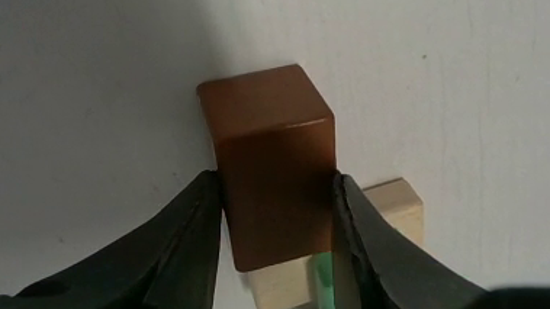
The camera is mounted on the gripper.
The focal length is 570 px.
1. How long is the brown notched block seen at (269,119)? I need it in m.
0.051 m
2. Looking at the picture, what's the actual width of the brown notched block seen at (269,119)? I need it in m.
0.028 m
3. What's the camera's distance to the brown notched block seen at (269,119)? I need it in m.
0.135 m
